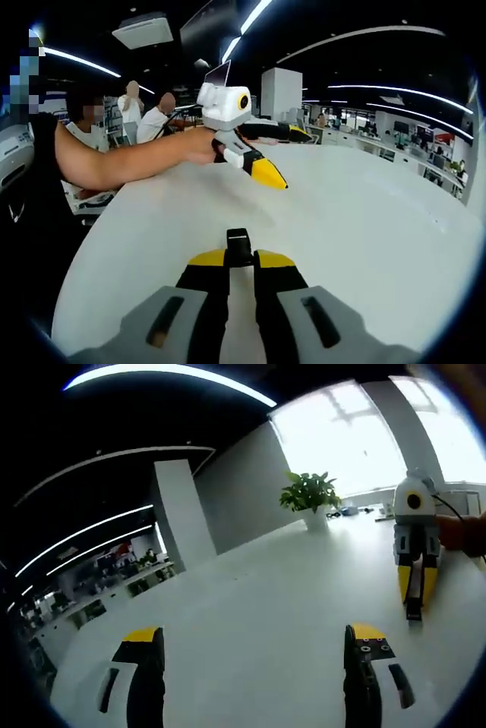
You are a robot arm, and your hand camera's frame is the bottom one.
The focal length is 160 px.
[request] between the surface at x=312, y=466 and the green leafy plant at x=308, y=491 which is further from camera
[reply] the surface at x=312, y=466
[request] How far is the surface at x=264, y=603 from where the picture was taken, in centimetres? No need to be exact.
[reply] The depth is 29 centimetres.
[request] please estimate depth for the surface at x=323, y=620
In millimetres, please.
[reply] Looks like 187 millimetres.
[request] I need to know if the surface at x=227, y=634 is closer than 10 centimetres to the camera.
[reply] No
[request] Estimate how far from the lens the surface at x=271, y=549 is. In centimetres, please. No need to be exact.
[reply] About 72 centimetres from the camera.
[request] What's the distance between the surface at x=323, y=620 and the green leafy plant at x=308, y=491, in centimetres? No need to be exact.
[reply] Straight line: 76 centimetres.
